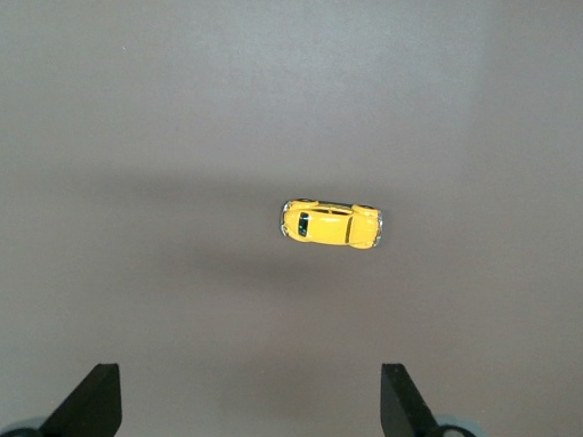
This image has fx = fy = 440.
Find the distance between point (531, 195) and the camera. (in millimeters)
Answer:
About 512 millimeters.
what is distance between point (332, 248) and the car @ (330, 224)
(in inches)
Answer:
About 2.0 inches.
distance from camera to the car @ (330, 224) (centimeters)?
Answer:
About 47.9 centimeters.
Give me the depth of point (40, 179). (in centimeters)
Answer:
About 49.0 centimeters.
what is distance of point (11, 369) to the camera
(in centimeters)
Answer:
About 54.6 centimeters.
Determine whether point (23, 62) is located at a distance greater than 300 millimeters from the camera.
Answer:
Yes.
